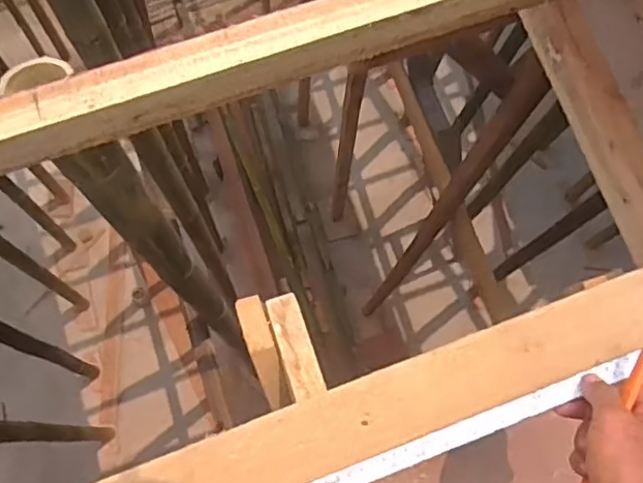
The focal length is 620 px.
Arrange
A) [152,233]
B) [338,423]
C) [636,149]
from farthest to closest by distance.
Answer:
[152,233] → [636,149] → [338,423]

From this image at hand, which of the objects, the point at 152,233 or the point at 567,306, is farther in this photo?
the point at 152,233

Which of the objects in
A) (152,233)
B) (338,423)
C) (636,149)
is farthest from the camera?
(152,233)

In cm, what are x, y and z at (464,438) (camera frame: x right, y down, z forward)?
(11.6, 16.1, 51.1)

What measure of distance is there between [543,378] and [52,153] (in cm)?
52.9

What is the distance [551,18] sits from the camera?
92.4cm

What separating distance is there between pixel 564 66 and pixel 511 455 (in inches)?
21.91

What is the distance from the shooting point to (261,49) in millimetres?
637

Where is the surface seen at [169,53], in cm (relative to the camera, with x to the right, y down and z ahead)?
(-15.7, -19.2, 63.3)

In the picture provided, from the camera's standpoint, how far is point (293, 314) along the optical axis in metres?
0.82

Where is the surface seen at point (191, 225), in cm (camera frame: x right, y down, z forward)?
(-45.0, -5.2, 211.4)

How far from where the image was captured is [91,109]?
23.82 inches

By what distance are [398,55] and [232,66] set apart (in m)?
1.86

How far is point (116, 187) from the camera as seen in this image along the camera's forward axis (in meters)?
0.79

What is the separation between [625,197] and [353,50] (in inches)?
18.06

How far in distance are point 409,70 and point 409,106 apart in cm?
12.5

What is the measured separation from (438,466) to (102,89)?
546 mm

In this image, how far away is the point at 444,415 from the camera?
1.756 ft

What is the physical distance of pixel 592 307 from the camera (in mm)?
569

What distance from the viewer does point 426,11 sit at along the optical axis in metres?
0.67

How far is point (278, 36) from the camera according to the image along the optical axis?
0.65 metres

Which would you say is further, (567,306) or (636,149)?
(636,149)
